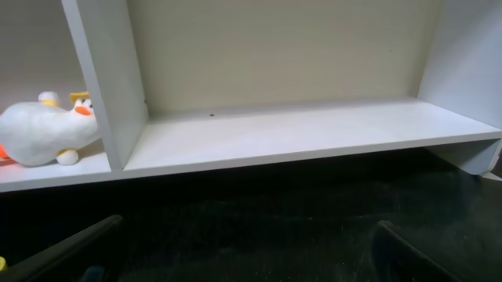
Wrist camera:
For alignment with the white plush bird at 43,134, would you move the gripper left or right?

left

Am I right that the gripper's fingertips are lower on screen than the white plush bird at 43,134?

yes

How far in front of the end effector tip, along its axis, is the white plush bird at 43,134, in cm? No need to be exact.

18

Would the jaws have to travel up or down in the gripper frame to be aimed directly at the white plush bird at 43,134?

down

